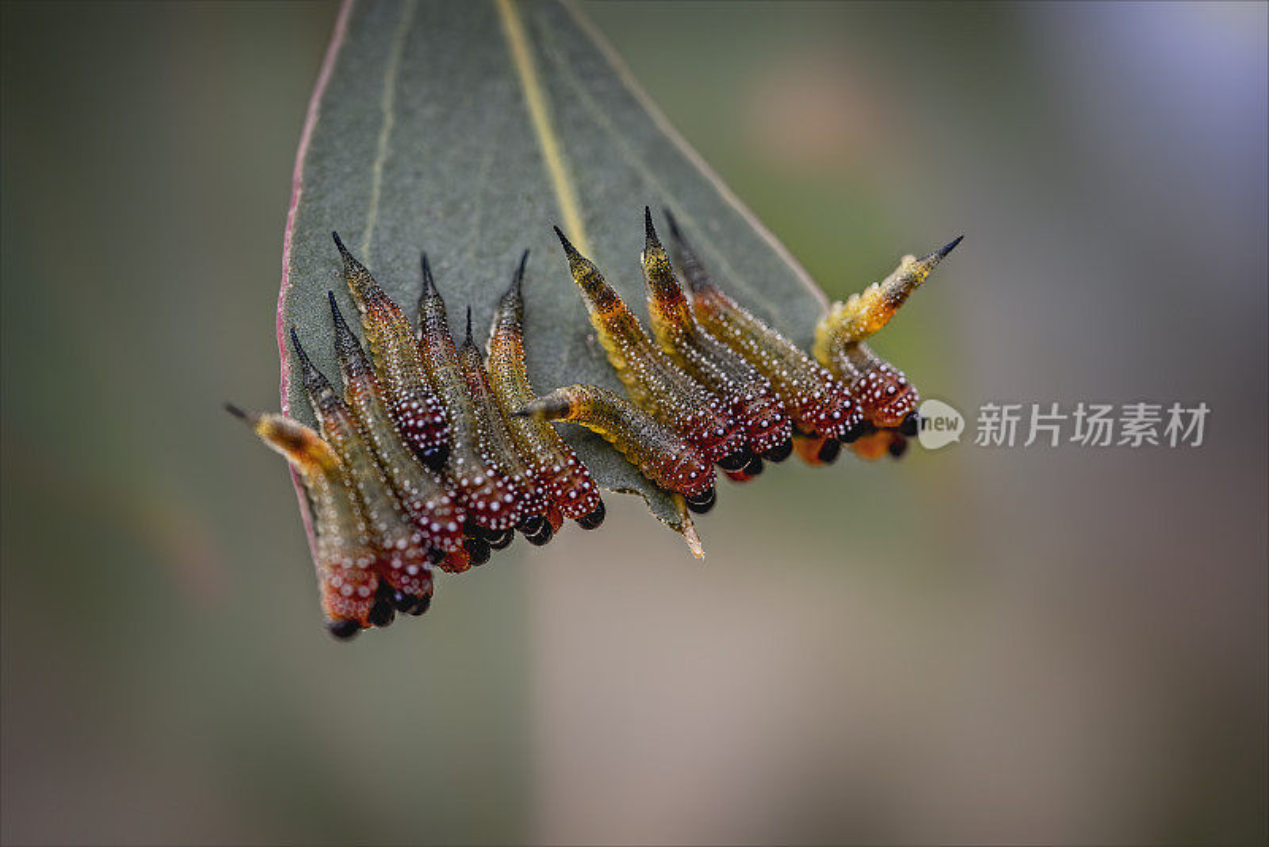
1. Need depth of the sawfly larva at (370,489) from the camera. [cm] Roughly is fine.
9 cm
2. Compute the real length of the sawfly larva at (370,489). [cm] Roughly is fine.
2 cm
